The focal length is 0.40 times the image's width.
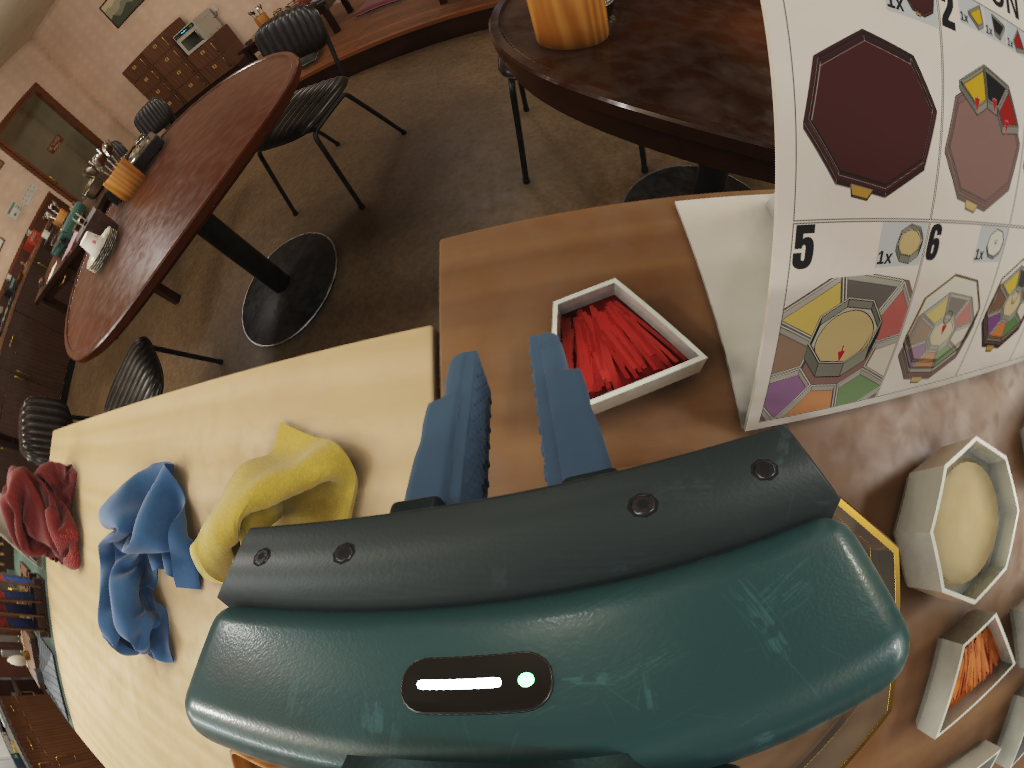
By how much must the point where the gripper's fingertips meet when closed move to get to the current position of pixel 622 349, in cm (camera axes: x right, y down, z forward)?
(7.1, -1.5, 9.9)

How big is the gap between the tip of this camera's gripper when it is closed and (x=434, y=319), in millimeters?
1167

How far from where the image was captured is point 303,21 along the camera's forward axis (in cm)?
97.9

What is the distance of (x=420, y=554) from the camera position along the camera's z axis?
60 mm

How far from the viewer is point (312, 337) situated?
138.8cm

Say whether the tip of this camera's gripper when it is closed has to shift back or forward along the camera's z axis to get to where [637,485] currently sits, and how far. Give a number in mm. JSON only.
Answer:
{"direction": "back", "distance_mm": 92}

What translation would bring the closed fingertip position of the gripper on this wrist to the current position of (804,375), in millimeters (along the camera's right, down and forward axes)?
(173, 2, 47)

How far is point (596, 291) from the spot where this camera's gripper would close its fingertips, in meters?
0.130

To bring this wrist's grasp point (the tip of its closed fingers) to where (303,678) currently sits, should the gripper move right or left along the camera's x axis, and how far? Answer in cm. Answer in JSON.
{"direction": "left", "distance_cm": 2.8}

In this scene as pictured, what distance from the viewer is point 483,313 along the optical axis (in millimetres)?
308

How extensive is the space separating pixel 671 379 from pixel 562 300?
85 millimetres

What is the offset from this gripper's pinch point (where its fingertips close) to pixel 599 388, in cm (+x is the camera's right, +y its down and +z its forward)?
(5.5, 1.0, 9.5)

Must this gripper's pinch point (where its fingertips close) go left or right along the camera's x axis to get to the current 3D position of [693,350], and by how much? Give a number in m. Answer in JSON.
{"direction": "right", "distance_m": 0.109}

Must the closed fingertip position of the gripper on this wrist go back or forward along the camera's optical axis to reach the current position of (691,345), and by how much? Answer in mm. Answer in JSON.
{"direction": "forward", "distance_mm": 77}

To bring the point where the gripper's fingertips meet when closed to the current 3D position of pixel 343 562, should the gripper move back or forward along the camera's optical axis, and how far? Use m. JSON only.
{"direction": "back", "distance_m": 0.091}

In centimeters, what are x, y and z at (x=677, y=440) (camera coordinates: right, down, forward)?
(10.6, 3.6, 24.7)

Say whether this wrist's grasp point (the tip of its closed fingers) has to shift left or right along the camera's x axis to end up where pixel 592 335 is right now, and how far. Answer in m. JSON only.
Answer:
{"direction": "right", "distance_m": 0.053}

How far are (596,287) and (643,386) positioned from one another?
2.79 inches

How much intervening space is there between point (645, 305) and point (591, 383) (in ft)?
0.196

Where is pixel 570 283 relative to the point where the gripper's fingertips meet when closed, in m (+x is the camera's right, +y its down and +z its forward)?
(0.045, -0.068, 0.146)
